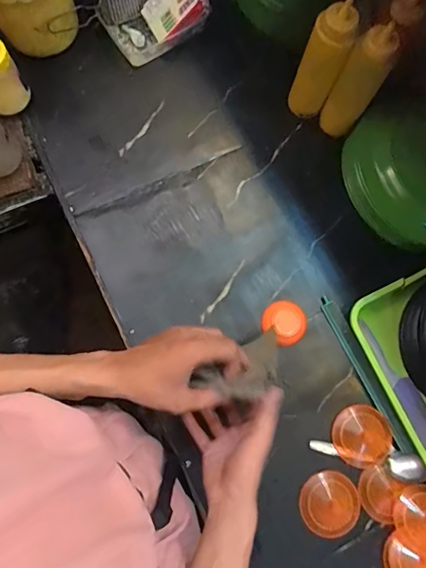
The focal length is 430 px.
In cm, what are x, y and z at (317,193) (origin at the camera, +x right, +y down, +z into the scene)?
(16.9, -14.6, 69.1)

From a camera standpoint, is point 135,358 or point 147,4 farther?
point 147,4

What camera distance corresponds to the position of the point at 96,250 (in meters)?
0.650

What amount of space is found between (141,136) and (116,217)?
0.478ft

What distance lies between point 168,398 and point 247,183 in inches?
15.14

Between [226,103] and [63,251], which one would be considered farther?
[63,251]

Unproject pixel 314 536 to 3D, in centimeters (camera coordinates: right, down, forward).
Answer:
(14.0, 34.6, 58.7)

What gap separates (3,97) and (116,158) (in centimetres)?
18.4

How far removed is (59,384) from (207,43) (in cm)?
60.7

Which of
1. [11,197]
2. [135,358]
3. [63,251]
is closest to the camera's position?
[135,358]

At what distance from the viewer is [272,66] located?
2.362 feet

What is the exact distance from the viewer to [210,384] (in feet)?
1.561

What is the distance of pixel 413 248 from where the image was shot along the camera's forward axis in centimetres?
65.1

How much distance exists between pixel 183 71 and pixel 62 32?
7.82 inches

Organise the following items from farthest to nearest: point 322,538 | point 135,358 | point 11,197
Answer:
point 11,197 > point 322,538 > point 135,358

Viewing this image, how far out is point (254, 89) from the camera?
72.3 cm

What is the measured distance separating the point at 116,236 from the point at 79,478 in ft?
1.324

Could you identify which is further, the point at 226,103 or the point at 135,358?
the point at 226,103

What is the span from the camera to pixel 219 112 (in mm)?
716

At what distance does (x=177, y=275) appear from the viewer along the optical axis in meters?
0.647

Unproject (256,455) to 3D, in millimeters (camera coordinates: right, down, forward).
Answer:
(48, 188, 470)

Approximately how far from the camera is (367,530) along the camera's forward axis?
0.592 m

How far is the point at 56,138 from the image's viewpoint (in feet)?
2.281
